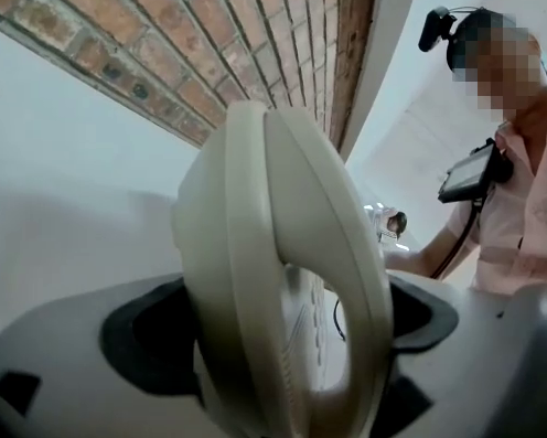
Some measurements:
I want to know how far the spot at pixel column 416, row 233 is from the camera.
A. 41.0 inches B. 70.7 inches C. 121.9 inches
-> C
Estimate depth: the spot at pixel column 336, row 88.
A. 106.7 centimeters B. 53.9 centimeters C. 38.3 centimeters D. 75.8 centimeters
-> B
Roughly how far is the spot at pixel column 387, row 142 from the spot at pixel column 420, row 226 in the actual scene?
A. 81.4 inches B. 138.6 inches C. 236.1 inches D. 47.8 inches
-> A
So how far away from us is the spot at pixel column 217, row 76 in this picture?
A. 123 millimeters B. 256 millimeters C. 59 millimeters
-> B
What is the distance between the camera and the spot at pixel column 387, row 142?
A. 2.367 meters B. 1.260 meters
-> A
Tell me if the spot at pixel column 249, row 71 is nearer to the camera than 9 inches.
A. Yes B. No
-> B
